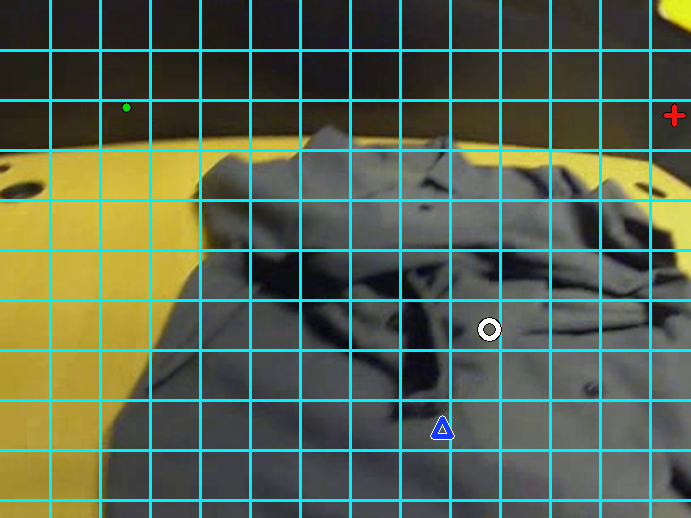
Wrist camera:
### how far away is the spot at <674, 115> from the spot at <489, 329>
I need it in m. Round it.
0.75 m

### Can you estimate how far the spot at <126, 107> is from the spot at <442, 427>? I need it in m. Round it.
0.53 m

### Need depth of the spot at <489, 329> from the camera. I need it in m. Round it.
0.32 m

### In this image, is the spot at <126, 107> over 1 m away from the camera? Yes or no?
no

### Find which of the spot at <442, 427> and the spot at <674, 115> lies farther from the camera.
the spot at <674, 115>

